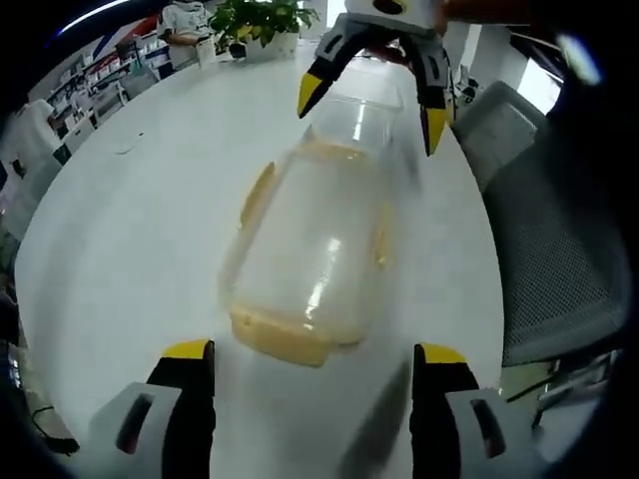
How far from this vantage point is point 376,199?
189 mm

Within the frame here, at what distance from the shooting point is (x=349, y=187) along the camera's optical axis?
0.19 m

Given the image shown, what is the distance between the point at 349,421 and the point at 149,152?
410mm

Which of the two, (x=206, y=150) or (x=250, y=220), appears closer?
(x=250, y=220)

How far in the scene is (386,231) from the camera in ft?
0.57

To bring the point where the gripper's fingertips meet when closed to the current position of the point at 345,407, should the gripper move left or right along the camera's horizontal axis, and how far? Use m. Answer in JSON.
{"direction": "right", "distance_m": 0.021}

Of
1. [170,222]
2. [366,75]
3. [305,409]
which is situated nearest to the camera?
[305,409]

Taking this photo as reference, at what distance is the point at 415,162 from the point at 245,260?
0.735 feet

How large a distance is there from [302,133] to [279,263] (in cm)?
17.9

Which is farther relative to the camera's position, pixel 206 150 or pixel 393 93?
pixel 393 93

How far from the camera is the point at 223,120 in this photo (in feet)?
0.86

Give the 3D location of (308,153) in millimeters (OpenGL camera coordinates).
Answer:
(-10, 104, -218)

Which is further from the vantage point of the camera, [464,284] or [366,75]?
[366,75]

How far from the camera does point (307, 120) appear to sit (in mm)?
260

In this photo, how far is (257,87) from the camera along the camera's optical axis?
0.34 meters

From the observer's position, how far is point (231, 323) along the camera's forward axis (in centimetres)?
12.9

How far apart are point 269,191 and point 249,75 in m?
0.49

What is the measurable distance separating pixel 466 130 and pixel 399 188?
286 mm

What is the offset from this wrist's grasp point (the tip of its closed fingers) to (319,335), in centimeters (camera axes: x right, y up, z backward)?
(0.5, -0.7, -0.5)

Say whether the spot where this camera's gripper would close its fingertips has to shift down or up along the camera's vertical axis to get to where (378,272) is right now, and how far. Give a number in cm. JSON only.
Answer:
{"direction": "up", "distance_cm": 3.1}

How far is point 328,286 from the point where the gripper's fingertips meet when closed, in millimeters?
33

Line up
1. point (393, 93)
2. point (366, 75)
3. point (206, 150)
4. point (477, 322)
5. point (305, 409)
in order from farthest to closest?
point (366, 75) → point (393, 93) → point (206, 150) → point (477, 322) → point (305, 409)

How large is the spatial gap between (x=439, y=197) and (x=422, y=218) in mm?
47

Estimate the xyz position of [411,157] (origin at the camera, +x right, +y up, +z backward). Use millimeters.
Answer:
(121, 114, -232)

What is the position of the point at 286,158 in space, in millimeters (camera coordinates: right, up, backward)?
(-33, 95, -212)

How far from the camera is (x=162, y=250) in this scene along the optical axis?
0.15 m

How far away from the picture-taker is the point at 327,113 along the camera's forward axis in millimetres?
275
